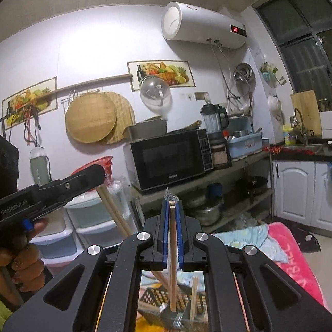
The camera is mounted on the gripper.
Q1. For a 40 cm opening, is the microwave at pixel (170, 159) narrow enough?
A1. Yes.

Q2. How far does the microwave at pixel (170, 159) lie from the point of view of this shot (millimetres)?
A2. 855 mm.

